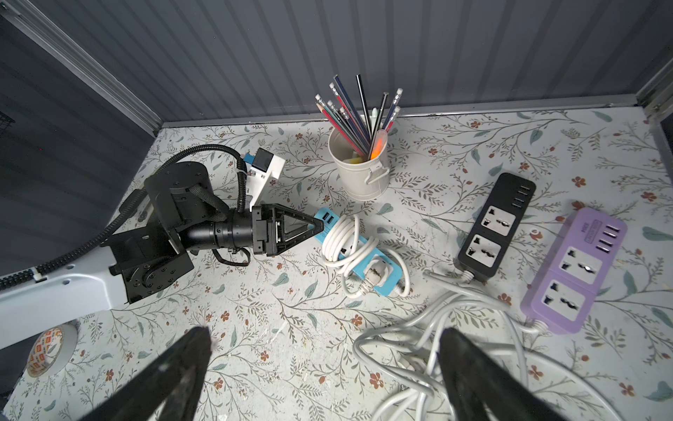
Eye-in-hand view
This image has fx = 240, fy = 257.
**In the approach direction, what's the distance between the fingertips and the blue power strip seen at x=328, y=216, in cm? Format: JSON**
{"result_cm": 27}

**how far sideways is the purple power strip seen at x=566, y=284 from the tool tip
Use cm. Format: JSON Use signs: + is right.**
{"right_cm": 29}

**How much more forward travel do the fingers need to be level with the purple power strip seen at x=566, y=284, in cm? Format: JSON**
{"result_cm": 16}

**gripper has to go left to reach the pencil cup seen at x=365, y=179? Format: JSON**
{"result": false}

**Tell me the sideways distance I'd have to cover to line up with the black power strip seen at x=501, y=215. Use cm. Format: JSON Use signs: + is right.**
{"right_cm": 25}

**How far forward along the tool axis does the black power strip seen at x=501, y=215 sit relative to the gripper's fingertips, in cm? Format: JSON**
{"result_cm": 24}

